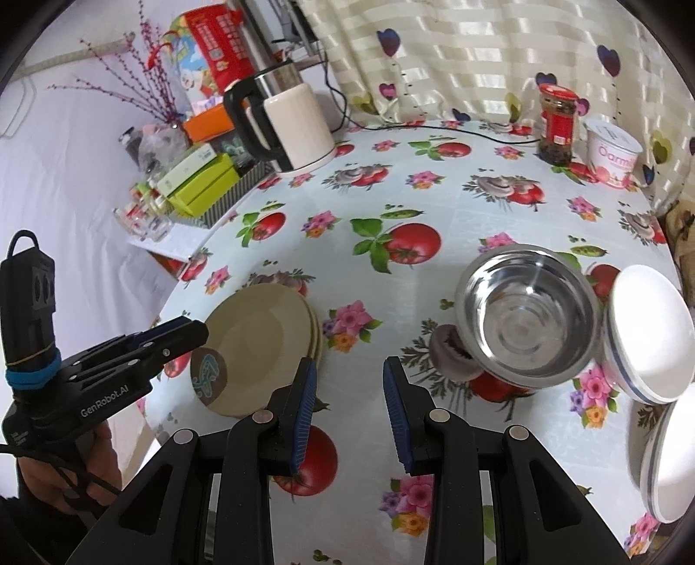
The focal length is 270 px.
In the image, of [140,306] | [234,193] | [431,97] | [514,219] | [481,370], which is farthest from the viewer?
[140,306]

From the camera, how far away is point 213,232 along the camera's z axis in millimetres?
507

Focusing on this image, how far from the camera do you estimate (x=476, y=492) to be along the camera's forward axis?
0.045m

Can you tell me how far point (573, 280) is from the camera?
16.5 centimetres

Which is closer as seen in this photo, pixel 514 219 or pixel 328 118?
pixel 514 219

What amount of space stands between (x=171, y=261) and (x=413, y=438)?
1.146 meters

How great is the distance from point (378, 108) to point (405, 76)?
12.7cm

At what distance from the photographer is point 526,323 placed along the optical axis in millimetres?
199

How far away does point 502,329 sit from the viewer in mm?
205

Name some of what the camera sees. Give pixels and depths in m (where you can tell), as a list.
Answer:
- white plate (669,464)
- steel bowl (526,321): 0.200 m

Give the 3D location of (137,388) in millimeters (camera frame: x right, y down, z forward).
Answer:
(-110, 49, 102)

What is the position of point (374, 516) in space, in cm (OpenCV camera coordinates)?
(2.1, 16.8, 15.2)

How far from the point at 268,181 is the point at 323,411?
1.659ft

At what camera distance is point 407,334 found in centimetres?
23.6

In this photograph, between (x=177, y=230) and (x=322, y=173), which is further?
(x=177, y=230)

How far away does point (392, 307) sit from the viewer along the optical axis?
0.258 metres

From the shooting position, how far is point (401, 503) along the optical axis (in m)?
0.153

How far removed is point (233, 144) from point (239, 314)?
56.0cm
